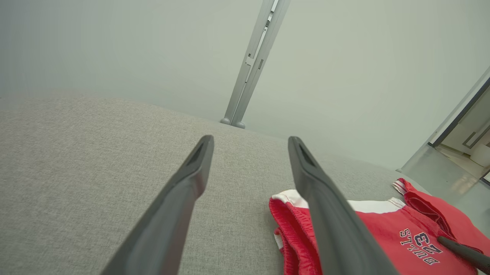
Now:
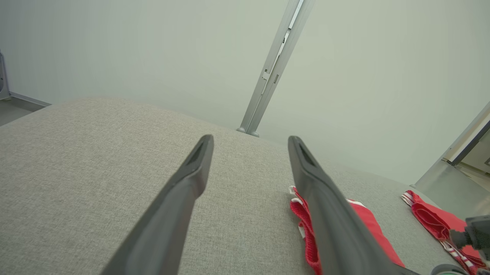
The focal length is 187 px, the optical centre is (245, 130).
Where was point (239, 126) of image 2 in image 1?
[223, 117]
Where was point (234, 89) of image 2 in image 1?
[215, 76]
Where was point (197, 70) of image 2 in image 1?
[173, 56]
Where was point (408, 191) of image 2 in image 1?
[399, 179]
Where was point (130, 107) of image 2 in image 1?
[89, 100]
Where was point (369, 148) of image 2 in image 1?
[357, 134]
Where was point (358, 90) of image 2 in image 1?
[347, 74]
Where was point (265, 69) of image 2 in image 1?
[248, 54]
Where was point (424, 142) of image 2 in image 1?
[410, 126]
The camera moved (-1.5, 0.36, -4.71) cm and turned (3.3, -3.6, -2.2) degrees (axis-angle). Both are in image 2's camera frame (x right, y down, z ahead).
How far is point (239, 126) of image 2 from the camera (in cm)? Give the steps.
Same point in image 1: (223, 117)
Lens distortion: small
Without the rotation = (223, 117) rotated by (-3.3, 3.6, 2.2) degrees = (235, 127)
Shift in x = 235 − 239 = -4 px, too small to triangulate
Estimated depth ≈ 81.2 cm
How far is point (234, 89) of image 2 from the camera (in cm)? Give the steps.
Same point in image 1: (215, 76)
Lens distortion: small
Without the rotation = (215, 76) rotated by (-3.3, 3.6, 2.2) degrees = (229, 87)
Shift in x = 229 − 234 = -5 px, too small to triangulate
Estimated depth ≈ 73.8 cm
